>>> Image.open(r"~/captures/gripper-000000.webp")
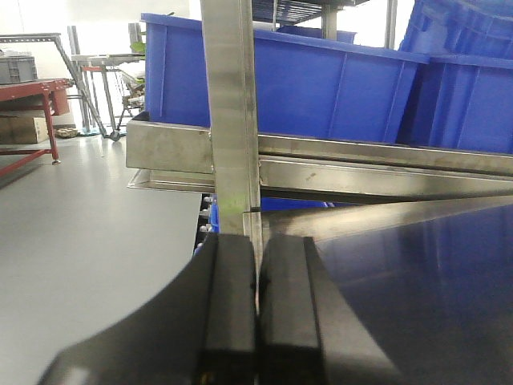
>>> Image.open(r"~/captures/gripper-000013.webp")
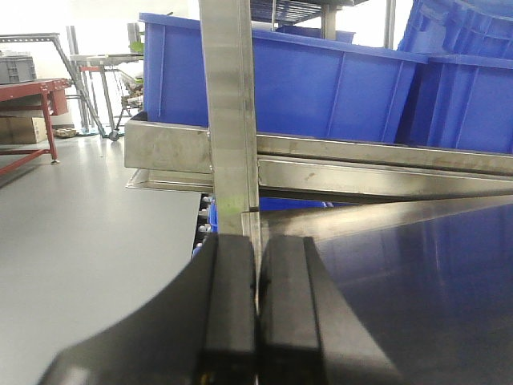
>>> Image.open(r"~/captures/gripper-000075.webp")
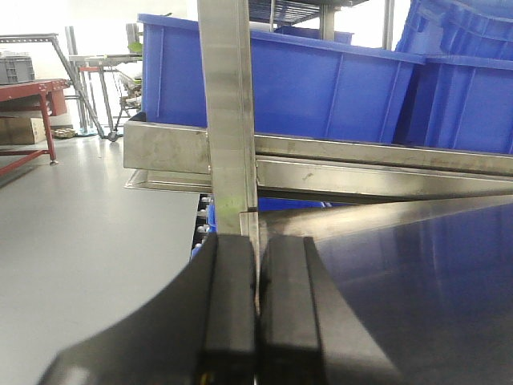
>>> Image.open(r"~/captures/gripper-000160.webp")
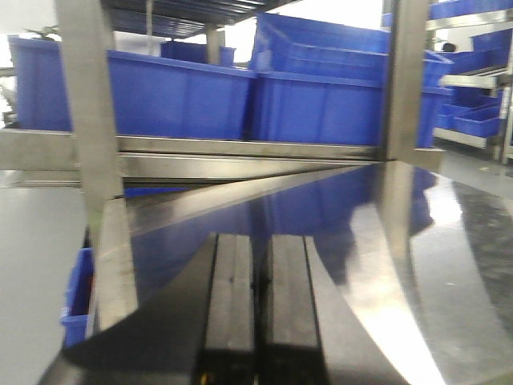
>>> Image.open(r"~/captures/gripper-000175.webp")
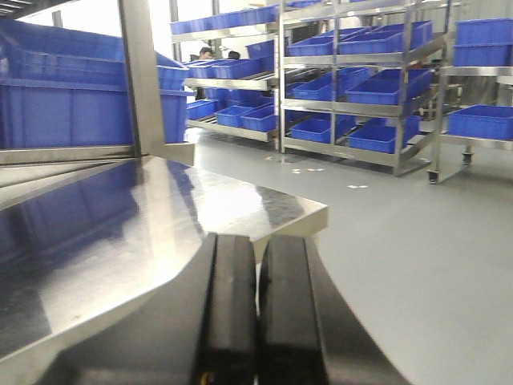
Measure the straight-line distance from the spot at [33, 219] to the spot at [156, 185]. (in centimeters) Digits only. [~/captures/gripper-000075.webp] 189.3
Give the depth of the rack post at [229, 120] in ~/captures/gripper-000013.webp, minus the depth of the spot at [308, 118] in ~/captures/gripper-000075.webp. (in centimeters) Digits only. -15.4
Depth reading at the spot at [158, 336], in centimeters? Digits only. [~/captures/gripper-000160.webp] 6.9
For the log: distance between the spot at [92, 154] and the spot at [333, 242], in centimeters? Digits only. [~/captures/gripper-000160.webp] 40.1
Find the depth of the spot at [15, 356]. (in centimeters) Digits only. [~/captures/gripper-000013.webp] 114.5
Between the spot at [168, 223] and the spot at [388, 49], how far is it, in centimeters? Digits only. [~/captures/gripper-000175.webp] 309.7
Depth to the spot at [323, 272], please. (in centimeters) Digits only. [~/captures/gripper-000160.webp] 9.7
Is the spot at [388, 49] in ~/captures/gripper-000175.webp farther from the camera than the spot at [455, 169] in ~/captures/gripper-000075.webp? yes
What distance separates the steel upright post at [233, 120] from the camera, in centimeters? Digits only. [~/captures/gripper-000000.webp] 51.1
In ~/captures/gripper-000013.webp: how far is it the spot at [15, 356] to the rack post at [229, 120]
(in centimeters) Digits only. 108.0
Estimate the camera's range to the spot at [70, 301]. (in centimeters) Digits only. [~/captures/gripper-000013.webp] 141.1
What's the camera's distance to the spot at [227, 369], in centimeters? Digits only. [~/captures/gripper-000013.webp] 7.2
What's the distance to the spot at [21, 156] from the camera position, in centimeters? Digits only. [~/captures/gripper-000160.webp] 65.2
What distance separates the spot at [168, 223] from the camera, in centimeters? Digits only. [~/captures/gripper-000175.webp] 51.4
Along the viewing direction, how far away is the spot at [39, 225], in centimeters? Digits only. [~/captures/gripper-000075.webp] 210.9
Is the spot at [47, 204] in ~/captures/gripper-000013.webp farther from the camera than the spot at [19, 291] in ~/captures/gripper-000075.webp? yes
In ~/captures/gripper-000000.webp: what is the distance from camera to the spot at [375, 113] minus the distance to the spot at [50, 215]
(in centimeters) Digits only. -156.1
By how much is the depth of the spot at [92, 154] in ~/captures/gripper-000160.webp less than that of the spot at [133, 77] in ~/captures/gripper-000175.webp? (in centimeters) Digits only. 18.1
